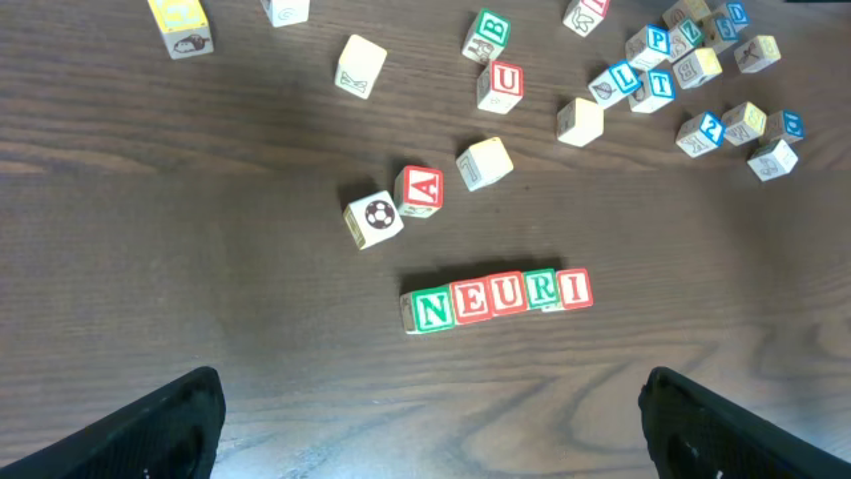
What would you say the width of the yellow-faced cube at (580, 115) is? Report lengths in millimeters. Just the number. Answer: 40
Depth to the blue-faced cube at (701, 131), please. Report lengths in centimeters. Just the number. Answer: 43.5
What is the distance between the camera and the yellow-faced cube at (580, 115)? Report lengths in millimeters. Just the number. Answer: 385
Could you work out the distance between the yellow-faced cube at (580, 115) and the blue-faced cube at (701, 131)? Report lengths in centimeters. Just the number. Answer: 15.0
